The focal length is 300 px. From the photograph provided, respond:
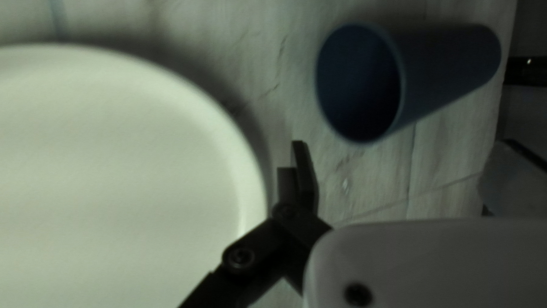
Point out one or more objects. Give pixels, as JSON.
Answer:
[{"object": "dark blue cup", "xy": [401, 81]}]

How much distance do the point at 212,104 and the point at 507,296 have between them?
0.18 m

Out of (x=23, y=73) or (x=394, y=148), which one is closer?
(x=23, y=73)

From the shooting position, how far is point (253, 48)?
0.766ft

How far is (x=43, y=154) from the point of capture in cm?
18.7

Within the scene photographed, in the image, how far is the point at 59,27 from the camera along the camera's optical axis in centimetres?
18.0

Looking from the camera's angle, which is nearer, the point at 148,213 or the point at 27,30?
the point at 27,30

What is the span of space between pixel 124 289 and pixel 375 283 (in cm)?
22.1

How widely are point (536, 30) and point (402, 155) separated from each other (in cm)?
25.0

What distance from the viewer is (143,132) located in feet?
0.68

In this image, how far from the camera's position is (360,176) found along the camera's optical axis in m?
0.32

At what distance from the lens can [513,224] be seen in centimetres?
8.2

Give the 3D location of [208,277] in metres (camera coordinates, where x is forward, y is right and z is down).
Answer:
(0.096, -0.019, 0.039)

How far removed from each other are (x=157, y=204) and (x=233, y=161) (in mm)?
64

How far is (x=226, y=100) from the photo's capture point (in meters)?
0.23

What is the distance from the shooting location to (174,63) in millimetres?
211

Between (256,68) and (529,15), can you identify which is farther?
(529,15)

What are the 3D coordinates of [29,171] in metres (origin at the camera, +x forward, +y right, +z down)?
(0.186, -0.146, 0.012)
